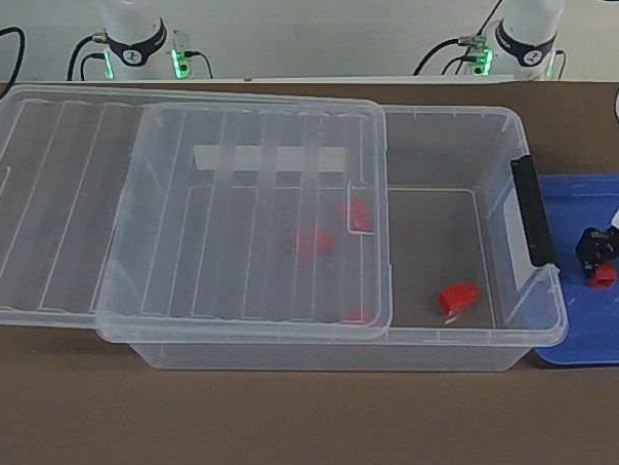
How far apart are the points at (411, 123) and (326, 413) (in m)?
0.570
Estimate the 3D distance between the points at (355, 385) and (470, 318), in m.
0.207
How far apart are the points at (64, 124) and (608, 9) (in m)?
1.645
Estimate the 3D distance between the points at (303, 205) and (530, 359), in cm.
39.8
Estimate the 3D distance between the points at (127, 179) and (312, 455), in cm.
45.2
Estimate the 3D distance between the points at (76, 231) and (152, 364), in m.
0.224
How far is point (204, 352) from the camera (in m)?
0.917
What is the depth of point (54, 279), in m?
0.778
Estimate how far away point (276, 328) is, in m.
0.750
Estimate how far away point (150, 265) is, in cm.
79.8
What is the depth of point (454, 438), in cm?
85.6
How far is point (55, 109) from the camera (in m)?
0.929
